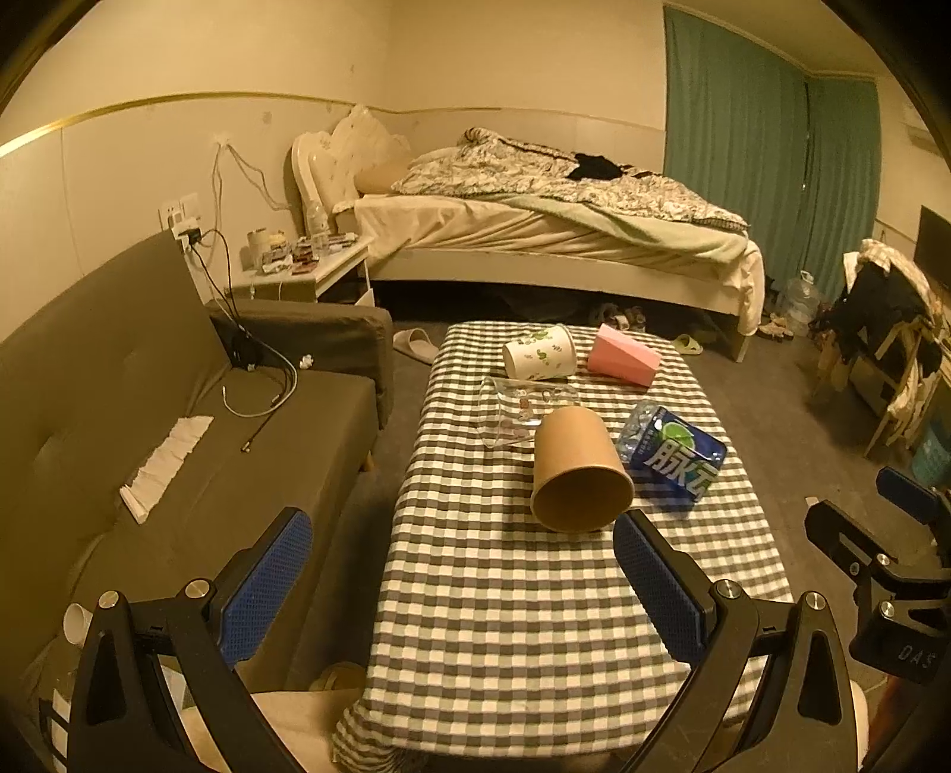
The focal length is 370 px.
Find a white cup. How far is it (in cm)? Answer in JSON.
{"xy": [546, 352], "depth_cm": 43.9}
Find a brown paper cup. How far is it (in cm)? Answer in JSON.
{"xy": [582, 489], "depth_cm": 32.5}
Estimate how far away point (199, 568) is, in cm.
45.2
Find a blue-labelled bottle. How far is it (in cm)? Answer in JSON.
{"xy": [655, 441], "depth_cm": 31.5}
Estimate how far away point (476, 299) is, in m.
1.824
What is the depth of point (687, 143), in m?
1.929
